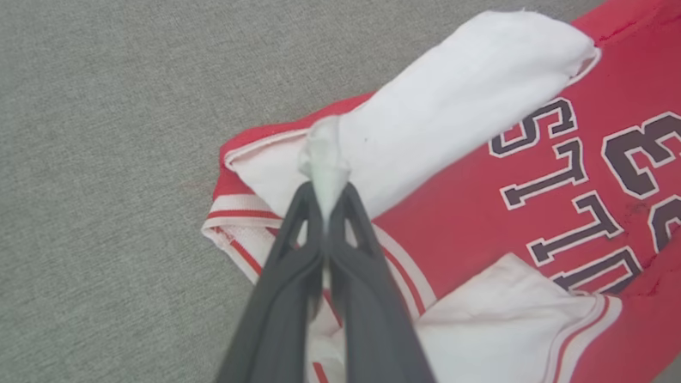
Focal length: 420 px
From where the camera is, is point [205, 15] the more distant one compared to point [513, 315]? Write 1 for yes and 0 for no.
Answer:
1
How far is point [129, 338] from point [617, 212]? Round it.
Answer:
Approx. 27 centimetres.
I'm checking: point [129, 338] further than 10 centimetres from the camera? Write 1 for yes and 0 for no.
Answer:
1
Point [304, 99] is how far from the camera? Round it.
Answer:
Approx. 24 centimetres.
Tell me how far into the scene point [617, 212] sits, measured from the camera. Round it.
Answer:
Approx. 25 centimetres.
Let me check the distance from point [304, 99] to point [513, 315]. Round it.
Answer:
Approx. 16 centimetres.
